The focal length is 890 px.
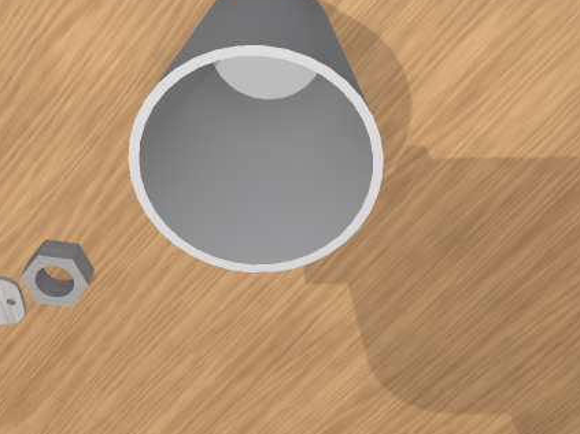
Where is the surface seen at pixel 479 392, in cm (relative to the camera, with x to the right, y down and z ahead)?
(9.6, 8.9, 44.9)

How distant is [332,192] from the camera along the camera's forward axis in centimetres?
29.3

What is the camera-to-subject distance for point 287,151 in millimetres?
331

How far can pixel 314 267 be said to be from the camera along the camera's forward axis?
1.350 ft

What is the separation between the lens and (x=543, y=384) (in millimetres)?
446

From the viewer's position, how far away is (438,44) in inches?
14.08

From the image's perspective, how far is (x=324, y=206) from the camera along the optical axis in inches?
11.46

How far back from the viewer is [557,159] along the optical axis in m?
0.383

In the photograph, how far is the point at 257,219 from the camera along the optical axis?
29.8cm

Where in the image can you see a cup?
(258,136)

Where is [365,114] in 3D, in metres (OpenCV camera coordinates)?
(0.022, -0.029, 0.253)

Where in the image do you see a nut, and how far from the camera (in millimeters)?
(52, 286), 410 millimeters
